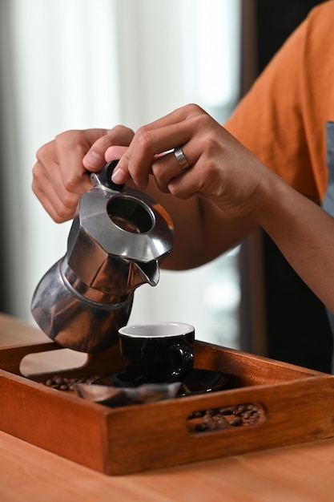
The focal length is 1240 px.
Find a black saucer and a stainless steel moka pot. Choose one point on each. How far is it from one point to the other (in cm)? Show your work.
Black saucer: pixel (187, 389), depth ≈ 102.6 cm
Stainless steel moka pot: pixel (102, 265), depth ≈ 102.6 cm
Gap in the image plane ≈ 12.4 cm
Depth gap = 102.6 − 102.6 = 0.0 cm
Distance = √(gap in the image plane² + depth gap²) = √(12.4² + 0.0²) = 12.4 cm
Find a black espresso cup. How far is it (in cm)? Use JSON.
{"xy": [158, 351], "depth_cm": 102.5}
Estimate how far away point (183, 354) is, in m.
1.018
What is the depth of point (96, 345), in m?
1.105
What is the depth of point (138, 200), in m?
1.072
